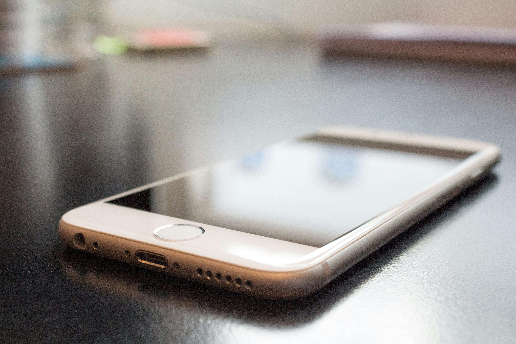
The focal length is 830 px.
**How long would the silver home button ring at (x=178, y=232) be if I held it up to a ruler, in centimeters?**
1.1 cm

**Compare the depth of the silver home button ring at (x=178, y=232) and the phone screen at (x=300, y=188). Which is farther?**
The phone screen

